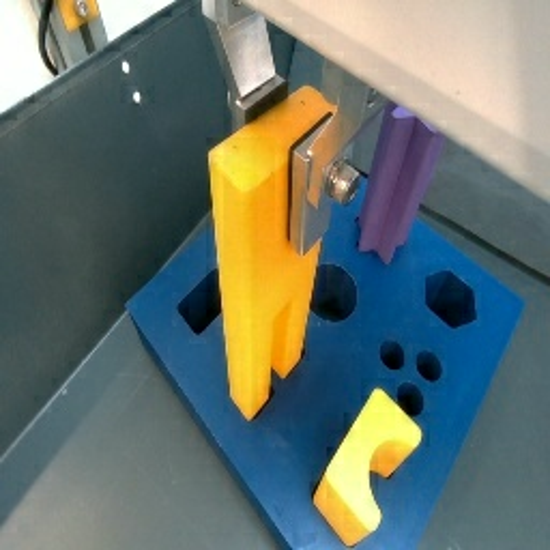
Check whether the distance from the camera to point 475,404 is below 420 millimetres. Yes or no? yes
What's nearer the camera in this picture, point 304,499 or point 407,301? point 304,499
What is the distance between the camera and point 59,486 (millimetres)? No need to be exact. Leave out the unit. 247
How far away does point 65,215 sit from the point where this was shot (millimetres)? No need to be exact. Leave out the unit. 258
How far does point 342,415 lie from the point of view of this shot (millimetres)? No need to be exact. Leave out the unit. 226
Tell me the distance from the viewpoint to point 181,351. (in millimetres) No need to be exact. Leave out the unit. 246
